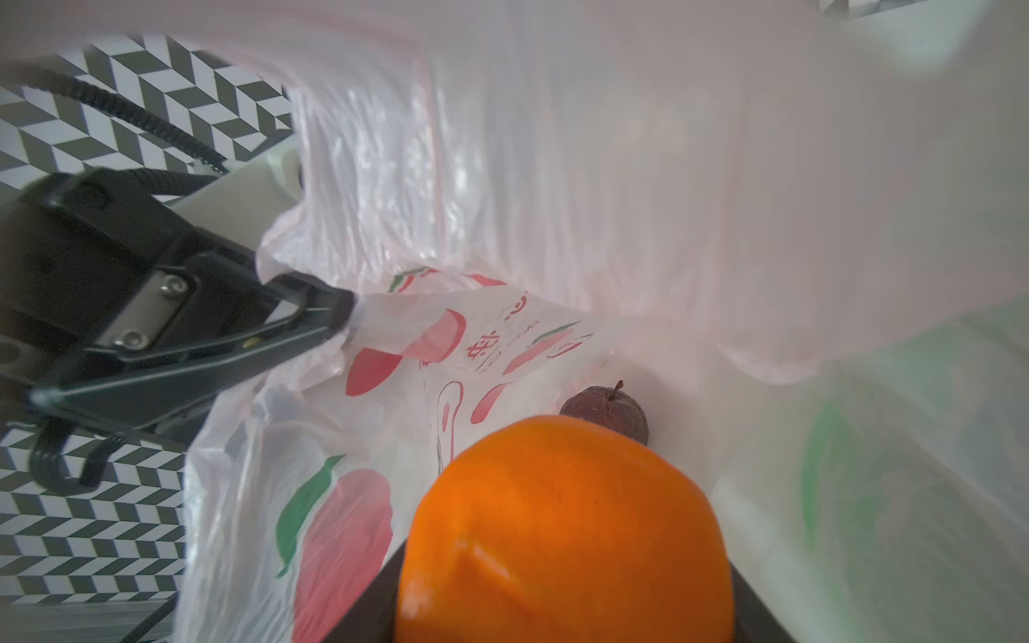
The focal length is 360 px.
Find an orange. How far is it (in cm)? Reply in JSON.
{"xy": [566, 539], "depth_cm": 6.1}
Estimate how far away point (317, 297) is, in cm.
10.9
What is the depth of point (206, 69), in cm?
38.8
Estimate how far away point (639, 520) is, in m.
0.06
